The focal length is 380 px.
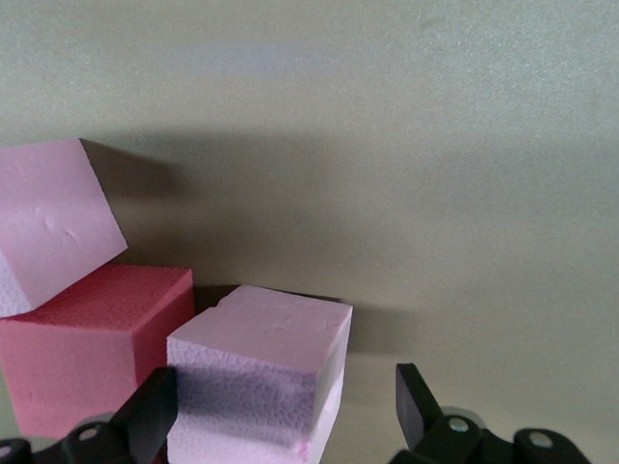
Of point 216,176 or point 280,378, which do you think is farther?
point 216,176

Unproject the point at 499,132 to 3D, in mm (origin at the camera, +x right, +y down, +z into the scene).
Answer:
(81, -44, 161)

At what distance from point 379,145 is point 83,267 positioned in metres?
0.142

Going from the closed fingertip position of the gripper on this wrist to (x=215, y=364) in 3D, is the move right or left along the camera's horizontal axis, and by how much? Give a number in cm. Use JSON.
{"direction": "left", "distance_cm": 2.5}

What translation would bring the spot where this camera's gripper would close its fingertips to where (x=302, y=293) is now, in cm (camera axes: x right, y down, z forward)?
(0.6, -2.9, 3.2)

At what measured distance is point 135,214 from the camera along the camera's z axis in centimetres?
19.1

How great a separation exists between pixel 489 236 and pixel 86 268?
18.5 centimetres

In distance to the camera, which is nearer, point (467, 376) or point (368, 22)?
point (368, 22)

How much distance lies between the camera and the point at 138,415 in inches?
4.58

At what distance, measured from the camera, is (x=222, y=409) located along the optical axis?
0.474 feet

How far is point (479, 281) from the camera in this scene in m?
0.183

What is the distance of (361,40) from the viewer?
0.156 m

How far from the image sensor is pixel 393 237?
18.1cm

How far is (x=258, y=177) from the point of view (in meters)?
0.179

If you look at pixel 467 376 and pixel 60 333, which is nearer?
pixel 60 333

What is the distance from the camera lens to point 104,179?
186 millimetres

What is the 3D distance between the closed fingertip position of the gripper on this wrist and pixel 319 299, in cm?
4.3

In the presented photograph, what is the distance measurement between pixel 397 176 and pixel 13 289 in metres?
0.159

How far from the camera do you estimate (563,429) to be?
0.204 m

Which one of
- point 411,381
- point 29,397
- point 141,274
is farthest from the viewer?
point 141,274

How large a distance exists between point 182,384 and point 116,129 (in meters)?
0.122

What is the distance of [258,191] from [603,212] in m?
0.158

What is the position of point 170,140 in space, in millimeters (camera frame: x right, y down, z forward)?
(-67, -44, 177)

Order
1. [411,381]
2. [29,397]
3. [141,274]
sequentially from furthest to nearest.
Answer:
1. [141,274]
2. [29,397]
3. [411,381]

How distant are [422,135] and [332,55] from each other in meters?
0.052

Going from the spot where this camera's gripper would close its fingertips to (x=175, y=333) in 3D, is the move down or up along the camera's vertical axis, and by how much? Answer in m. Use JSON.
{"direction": "up", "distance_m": 0.021}

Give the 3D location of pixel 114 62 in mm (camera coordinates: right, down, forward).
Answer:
(-90, -78, 169)
